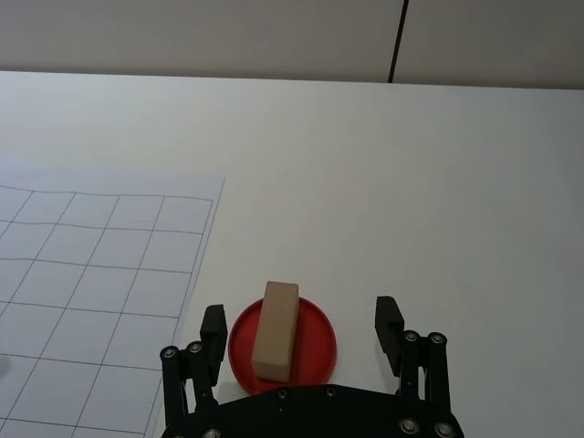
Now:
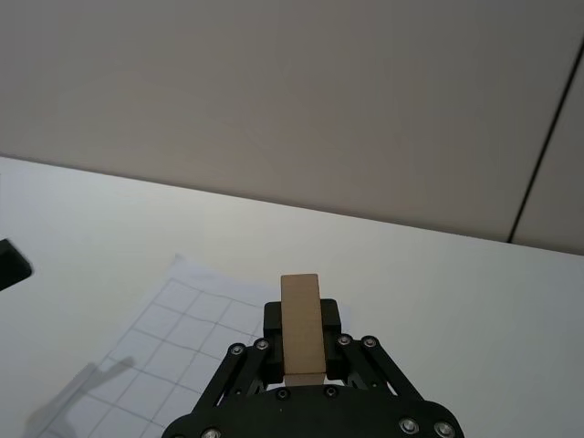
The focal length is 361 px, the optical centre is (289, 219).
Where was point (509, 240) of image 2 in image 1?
[390, 80]
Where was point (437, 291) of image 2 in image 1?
[317, 143]
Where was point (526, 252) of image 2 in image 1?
[406, 89]
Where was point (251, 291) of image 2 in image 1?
[102, 181]
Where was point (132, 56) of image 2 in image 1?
out of view
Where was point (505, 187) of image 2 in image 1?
[380, 13]
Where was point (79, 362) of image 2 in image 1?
out of view
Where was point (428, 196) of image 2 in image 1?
[299, 38]
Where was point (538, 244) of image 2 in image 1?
[418, 80]
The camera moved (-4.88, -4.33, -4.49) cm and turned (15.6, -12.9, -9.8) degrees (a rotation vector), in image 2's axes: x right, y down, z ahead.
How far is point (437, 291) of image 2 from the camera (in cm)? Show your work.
Match in image 1: (317, 143)
Lens distortion: small
With the camera's turn undone = (317, 143) rotated by (-15.6, 12.9, 9.8) degrees = (405, 254)
Disparity in y = 254 - 291 = -37 px
Pixels from centre = 254 - 219 = 35 px
Depth = (focal length * move down - pixels from centre * move ahead) / disparity = (361 * (-4.33) - 35 * (-4.49)) / (-37) = (-1563.13 - (-157.15)) / (-37) = -1405.98 / (-37) = 38.0 cm
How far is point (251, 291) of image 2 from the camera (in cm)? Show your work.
Match in image 1: (102, 181)
Lens distortion: small
With the camera's turn undone = (102, 181) rotated by (-15.6, 12.9, 9.8) degrees = (196, 257)
Disparity in x = 196 - 251 = -55 px
Pixels from centre = 196 - 289 = -93 px
Depth = (focal length * move right - pixels from centre * move ahead) / disparity = (361 * (-4.88) - (-93) * (-4.49)) / (-55) = (-1761.68 - 417.57) / (-55) = -2179.25 / (-55) = 39.6 cm
